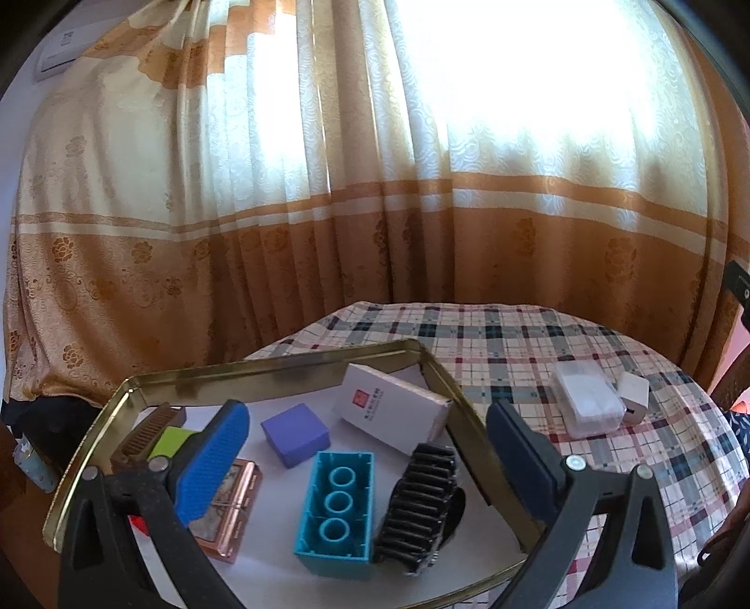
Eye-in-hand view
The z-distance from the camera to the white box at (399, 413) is 18.1 cm.
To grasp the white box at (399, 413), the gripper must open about 4.4 cm.
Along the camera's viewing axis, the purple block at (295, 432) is 18.5 cm out.
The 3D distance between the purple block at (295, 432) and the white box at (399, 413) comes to 7.3 cm.
